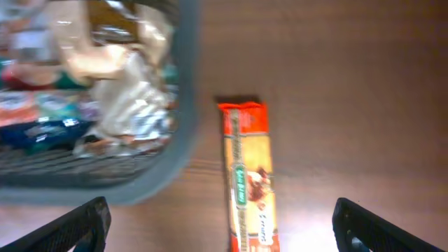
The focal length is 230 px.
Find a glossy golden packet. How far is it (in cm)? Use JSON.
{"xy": [254, 236], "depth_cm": 40.5}
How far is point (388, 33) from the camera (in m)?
0.460
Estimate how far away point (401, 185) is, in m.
0.437
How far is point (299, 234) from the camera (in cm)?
43.1
